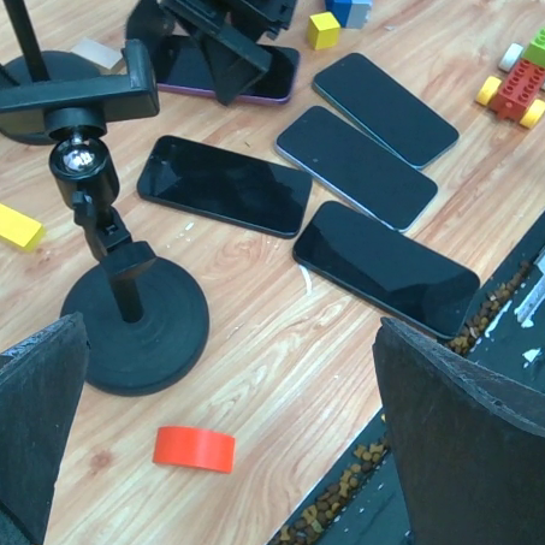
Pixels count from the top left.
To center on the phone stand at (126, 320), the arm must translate left.
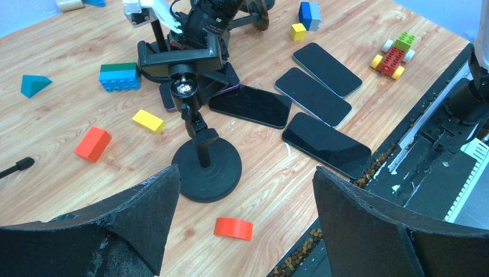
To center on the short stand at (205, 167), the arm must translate left.
